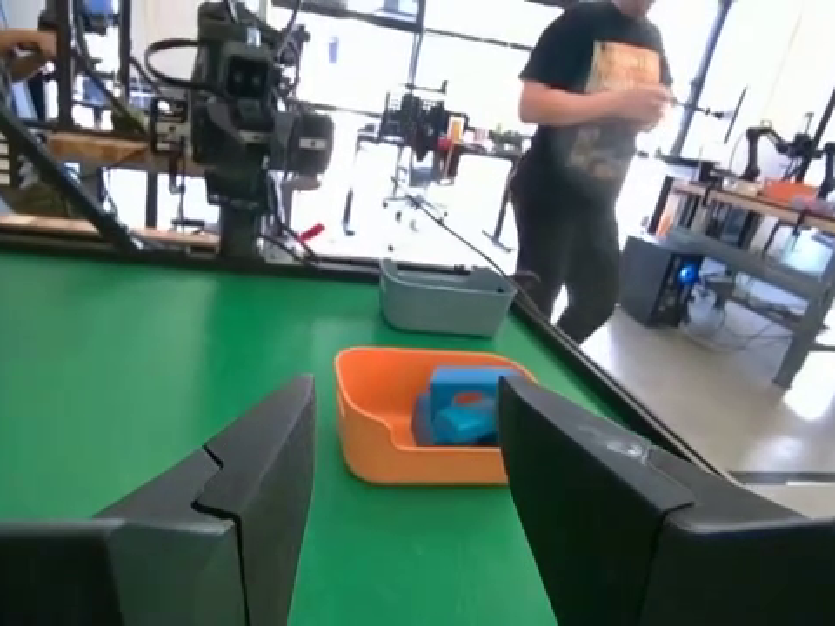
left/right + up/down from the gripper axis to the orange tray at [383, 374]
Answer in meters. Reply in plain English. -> The in-plane displacement from the gripper axis to the orange tray at [383, 374] amounts to 0.002 m right and 0.149 m down.
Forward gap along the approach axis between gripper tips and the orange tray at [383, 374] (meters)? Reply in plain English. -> Ignoring sideways offset, the orange tray at [383, 374] is ahead of the fingertips along the tool axis by 0.303 m.
